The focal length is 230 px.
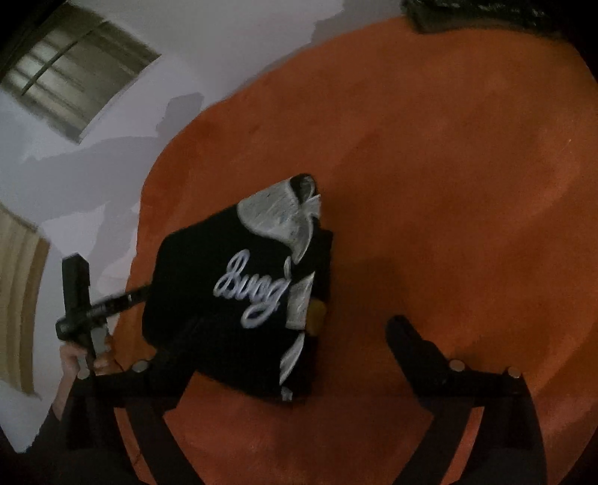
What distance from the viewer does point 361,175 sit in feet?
0.555

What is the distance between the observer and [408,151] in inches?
5.80

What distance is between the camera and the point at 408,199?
13.7cm

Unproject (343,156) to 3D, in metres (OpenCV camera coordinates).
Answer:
(0.039, -0.084, 0.191)

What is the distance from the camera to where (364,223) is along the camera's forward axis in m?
0.152

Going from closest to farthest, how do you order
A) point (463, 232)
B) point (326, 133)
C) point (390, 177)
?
point (463, 232), point (390, 177), point (326, 133)

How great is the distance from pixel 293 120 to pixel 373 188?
0.196 m

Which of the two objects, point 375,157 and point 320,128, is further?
point 320,128

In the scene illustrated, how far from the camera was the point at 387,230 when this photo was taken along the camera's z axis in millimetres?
139

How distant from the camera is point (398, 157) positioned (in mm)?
152

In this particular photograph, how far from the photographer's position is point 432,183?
5.01 inches

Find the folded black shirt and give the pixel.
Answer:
[232, 298]

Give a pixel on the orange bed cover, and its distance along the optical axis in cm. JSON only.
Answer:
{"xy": [448, 168], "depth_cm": 12.1}

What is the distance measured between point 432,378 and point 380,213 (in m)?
0.110

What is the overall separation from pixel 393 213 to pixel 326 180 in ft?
0.244

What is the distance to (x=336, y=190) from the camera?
180mm

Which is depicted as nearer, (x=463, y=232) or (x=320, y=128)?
(x=463, y=232)

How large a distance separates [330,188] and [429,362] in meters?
0.151

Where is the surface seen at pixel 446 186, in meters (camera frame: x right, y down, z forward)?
(0.093, -0.041, 0.120)
